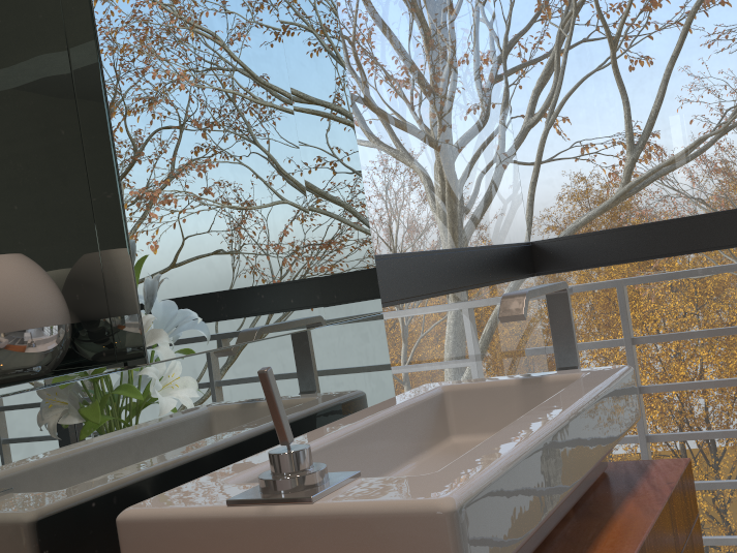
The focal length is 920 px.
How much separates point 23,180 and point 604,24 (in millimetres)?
13862

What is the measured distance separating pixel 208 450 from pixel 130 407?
0.14 m

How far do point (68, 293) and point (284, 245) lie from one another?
12.9 inches

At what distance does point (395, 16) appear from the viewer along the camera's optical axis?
3927mm

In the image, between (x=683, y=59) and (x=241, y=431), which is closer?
(x=241, y=431)

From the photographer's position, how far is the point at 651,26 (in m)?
4.54

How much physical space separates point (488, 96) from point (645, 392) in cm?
840

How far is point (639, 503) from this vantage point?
3.76 ft

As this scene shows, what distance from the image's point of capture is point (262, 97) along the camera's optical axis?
128 centimetres

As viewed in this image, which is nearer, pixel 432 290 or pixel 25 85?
pixel 25 85

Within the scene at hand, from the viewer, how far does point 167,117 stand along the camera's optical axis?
3.56ft

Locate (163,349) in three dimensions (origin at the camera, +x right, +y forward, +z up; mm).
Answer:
(-227, 1020, -82)

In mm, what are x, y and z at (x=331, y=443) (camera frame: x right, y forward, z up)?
(-45, 1117, -205)

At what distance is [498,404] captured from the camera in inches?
55.4

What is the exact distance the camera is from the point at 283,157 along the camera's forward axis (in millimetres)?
1305

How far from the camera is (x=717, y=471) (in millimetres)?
52266

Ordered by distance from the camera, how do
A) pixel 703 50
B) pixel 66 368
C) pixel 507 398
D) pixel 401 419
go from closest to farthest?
pixel 66 368, pixel 401 419, pixel 507 398, pixel 703 50

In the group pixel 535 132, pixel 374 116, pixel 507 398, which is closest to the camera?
pixel 507 398

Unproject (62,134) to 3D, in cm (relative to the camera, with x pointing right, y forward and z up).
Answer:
(-34, 103, 16)

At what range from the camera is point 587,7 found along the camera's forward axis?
4.76 metres

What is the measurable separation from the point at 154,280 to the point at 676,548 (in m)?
0.73

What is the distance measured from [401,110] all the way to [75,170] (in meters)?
2.93

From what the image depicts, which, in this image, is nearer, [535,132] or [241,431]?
[241,431]
